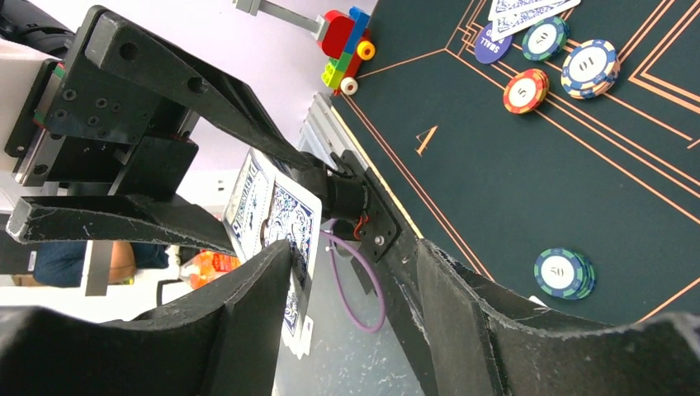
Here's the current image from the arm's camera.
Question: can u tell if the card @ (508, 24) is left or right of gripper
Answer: right

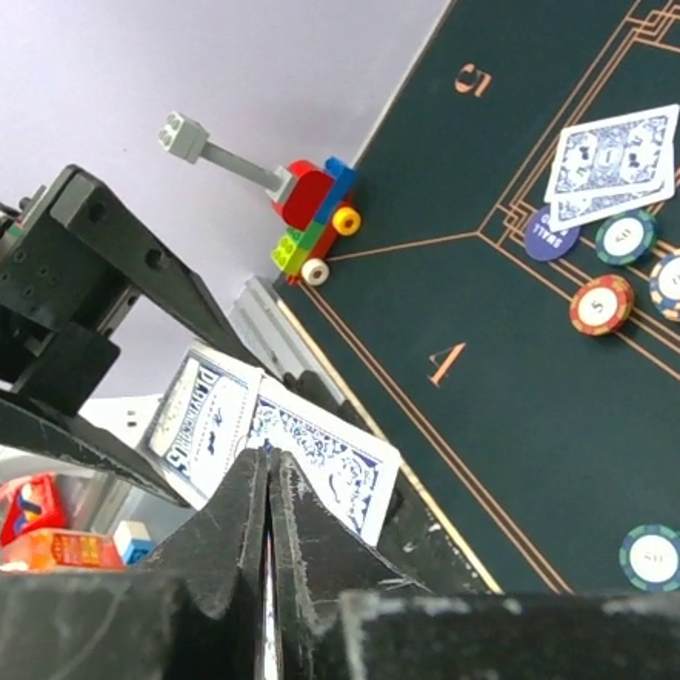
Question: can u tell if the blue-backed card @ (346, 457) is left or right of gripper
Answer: right

